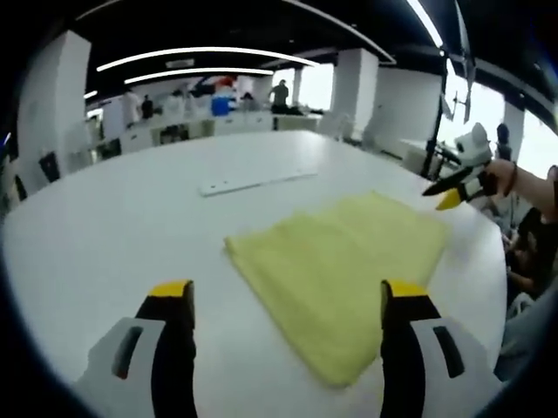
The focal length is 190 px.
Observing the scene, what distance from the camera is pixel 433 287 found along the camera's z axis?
0.18 metres

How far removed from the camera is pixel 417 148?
1644 millimetres

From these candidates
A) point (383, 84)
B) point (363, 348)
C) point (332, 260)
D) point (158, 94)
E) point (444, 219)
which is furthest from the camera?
point (158, 94)

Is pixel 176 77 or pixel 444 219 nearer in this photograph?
pixel 444 219

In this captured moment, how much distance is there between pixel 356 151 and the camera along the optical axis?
780mm

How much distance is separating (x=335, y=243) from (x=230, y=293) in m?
0.15

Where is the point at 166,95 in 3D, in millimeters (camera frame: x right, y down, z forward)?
(-3952, -3647, 4353)

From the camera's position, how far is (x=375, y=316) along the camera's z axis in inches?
5.96

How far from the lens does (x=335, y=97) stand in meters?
4.03

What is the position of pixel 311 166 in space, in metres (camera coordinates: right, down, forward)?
(0.075, -0.113, 0.528)

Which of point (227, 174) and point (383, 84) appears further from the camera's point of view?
point (383, 84)

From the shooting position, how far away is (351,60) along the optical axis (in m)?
3.20

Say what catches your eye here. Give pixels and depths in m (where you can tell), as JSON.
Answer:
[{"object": "yellow garment", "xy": [340, 261], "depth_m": 0.220}, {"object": "white worktop", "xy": [105, 235]}]

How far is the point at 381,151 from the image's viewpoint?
4.26m

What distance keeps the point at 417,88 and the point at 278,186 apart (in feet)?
16.34

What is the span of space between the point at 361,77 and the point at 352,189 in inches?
170.78

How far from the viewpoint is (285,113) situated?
255.9 centimetres

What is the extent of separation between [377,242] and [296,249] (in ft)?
0.42
